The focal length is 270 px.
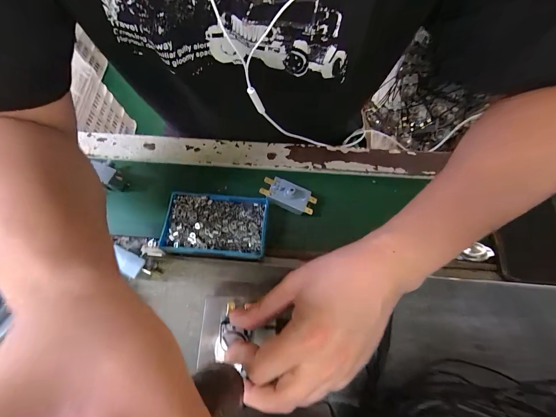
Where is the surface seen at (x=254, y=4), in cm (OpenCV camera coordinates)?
(-1.7, -15.2, 20.0)

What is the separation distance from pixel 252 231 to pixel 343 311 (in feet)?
0.511

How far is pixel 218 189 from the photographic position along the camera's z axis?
344 millimetres

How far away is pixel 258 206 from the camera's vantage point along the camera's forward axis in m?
0.323

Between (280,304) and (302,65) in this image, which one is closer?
(280,304)

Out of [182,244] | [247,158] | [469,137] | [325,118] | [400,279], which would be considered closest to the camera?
[400,279]

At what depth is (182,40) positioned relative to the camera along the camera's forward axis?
0.764 feet

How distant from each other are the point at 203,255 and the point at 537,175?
30.7 cm

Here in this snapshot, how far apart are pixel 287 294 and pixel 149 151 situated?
27.6 cm

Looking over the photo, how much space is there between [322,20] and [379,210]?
9.36 inches

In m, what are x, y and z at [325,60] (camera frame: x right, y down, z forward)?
(0.043, -0.133, 0.242)

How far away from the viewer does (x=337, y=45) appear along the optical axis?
8.98 inches

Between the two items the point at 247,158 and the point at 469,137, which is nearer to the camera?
the point at 469,137

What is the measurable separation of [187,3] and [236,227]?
0.696 feet

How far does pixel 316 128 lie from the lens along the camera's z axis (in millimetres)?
447

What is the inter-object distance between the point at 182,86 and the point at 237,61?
0.200 ft

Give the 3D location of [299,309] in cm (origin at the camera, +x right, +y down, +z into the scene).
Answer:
(1.5, 7.0, 18.6)

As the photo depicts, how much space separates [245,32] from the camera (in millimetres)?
225

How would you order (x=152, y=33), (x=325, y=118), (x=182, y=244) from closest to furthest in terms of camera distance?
(x=152, y=33)
(x=182, y=244)
(x=325, y=118)

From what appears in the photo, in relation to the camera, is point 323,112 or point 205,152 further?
point 323,112

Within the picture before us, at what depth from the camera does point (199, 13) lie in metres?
0.216

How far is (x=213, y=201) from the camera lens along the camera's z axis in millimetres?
316

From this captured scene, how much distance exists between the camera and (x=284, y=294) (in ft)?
0.676
